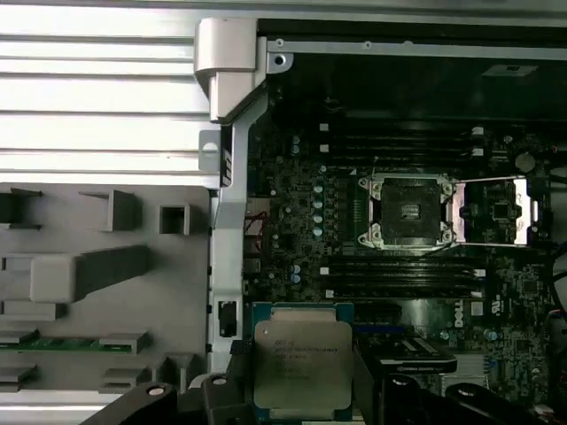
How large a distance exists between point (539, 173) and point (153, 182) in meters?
0.39

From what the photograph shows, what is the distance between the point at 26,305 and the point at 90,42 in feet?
0.91

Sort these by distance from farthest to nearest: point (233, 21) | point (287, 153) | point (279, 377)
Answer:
point (287, 153)
point (233, 21)
point (279, 377)

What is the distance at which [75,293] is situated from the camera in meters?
0.22

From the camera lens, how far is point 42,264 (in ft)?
0.70

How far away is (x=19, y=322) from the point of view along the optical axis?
349 millimetres

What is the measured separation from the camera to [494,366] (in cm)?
34.5

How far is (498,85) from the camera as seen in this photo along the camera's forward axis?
0.26 m

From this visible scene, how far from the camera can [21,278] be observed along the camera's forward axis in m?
0.35

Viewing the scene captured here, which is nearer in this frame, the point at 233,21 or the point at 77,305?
the point at 233,21

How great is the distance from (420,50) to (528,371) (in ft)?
1.09

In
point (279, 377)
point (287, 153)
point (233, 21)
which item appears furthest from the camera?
point (287, 153)

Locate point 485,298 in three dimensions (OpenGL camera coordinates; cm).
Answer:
(20.2, -8.2, -34.6)

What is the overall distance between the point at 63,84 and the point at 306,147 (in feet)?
0.87

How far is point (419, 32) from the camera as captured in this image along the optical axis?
0.20 m

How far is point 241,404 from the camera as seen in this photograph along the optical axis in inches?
3.73

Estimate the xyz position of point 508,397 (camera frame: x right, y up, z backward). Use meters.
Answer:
(0.226, -0.180, -0.345)

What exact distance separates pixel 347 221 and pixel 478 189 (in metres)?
0.14

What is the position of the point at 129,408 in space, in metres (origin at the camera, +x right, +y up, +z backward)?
(-0.040, -0.051, -0.092)

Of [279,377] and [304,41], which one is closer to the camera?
[279,377]

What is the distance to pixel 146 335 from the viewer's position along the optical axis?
0.35 meters

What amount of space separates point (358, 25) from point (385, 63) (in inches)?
1.20

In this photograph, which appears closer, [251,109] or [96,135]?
[251,109]
